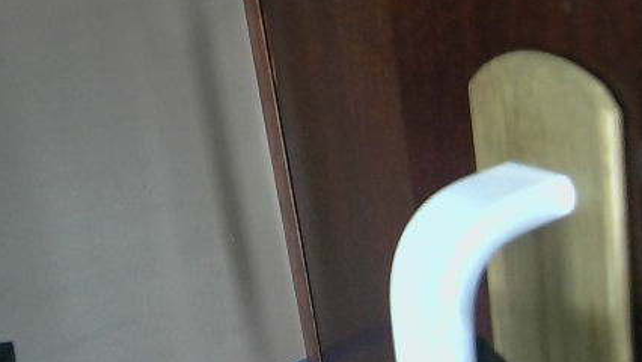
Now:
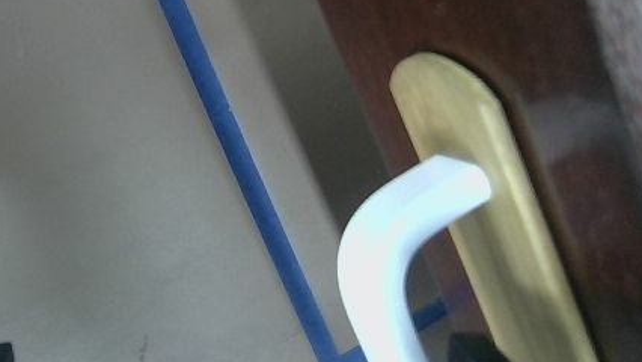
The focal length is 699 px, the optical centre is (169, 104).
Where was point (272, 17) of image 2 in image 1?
[15, 82]
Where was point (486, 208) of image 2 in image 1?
moved
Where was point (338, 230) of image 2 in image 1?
[49, 333]
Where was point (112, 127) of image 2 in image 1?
out of view
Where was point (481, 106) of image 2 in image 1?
moved
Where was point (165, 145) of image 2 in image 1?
out of view
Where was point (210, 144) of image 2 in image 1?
out of view
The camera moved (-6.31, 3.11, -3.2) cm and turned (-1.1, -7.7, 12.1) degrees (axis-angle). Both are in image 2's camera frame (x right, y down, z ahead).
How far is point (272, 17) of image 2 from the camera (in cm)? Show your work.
In image 1: (15, 82)
Lens distortion: small
Corrected for the turn = (15, 82) rotated by (1.1, 7.7, -12.1) degrees = (108, 92)
Parallax in x = 108 - 272 = -164 px
Pixels from centre = 108 - 169 = -61 px
Depth = (focal length * move right - pixels from centre * move ahead) / parallax = (699 * (-6.31) - (-61) * (-3.2)) / (-164) = (-4410.69 - 195.2) / (-164) = -4605.89 / (-164) = 28.1 cm
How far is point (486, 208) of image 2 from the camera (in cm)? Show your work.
In image 1: it moved, so can't triangulate
Depth ~ 14.3 cm
